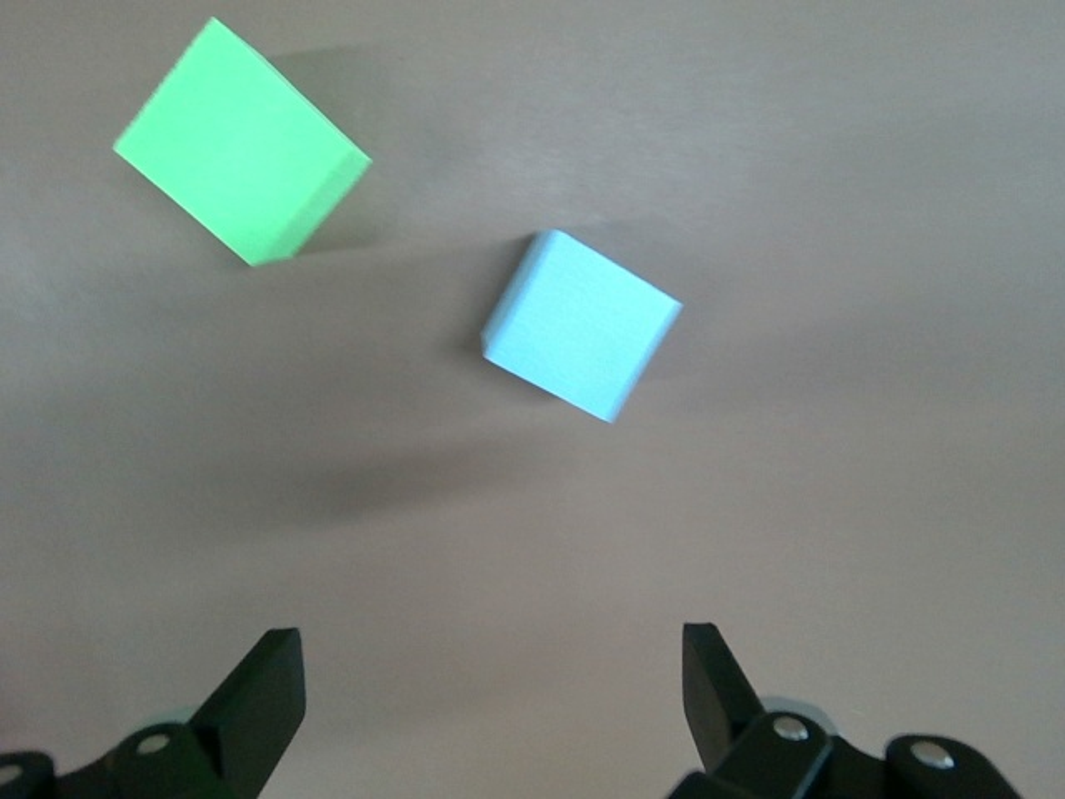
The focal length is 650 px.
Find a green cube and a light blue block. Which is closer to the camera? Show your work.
Green cube: pixel (227, 137), depth ≈ 23.0 cm
Light blue block: pixel (578, 325), depth ≈ 26.6 cm
Comparison: 23.0 < 26.6
Answer: green cube
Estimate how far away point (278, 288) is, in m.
0.305
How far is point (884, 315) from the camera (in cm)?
34.2
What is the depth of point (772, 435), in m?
0.353
